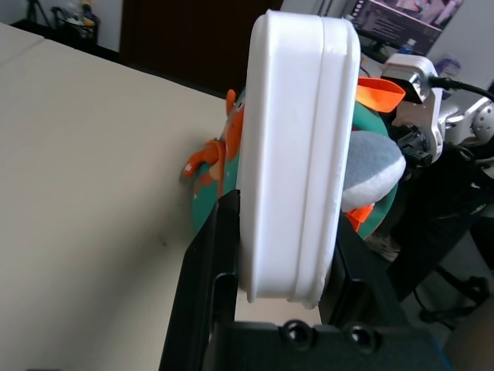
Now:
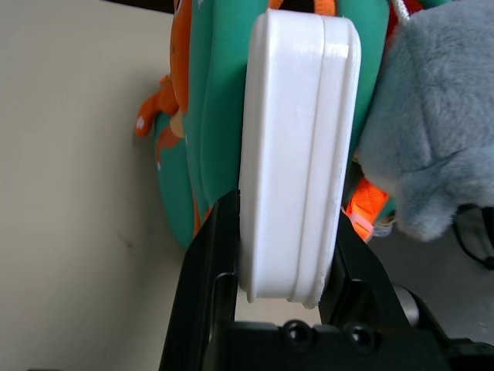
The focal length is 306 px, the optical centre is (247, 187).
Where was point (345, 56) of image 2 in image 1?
moved
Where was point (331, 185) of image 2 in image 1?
moved
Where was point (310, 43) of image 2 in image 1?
moved
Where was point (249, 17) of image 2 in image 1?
hidden
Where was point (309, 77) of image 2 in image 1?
moved
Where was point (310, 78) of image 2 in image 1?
moved
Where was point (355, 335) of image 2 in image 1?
on the gripper
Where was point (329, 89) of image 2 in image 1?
moved
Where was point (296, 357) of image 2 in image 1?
on the gripper
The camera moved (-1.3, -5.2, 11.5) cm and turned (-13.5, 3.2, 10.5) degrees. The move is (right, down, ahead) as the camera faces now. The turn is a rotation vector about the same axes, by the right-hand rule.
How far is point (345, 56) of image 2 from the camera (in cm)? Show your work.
In image 1: it moved, so can't triangulate
Estimated depth ≈ 7.8 cm
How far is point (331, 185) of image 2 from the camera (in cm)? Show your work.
In image 1: it moved, so can't triangulate
Estimated depth ≈ 8.4 cm
